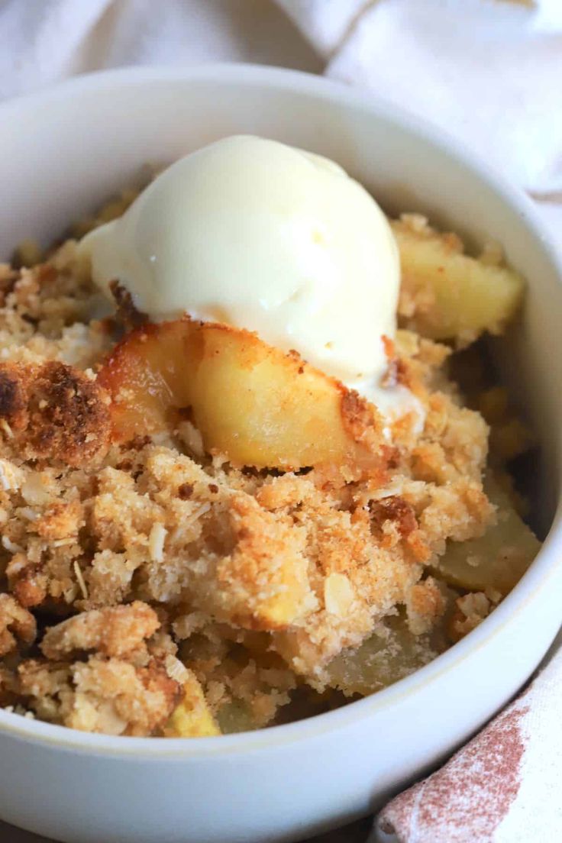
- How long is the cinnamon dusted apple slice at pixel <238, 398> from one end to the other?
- 4.7 centimeters
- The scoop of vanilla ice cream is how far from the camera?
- 24.8 centimeters
